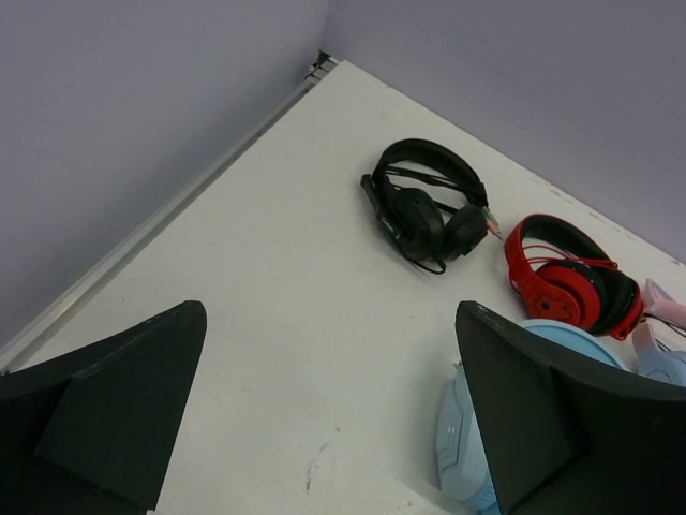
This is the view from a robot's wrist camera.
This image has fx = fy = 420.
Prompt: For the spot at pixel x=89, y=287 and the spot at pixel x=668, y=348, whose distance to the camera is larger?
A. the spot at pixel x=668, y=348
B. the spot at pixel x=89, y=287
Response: A

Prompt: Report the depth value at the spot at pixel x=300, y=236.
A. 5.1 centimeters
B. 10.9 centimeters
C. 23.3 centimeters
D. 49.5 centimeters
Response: D

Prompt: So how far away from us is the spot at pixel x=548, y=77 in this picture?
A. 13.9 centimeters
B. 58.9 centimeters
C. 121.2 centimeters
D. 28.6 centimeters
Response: B

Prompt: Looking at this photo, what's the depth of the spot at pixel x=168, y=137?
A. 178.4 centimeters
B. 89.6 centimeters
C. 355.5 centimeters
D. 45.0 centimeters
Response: D

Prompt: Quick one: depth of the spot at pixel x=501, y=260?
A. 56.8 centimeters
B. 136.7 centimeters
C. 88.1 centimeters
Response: A

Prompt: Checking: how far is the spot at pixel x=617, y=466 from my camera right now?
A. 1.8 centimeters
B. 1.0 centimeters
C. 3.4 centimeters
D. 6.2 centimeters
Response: D

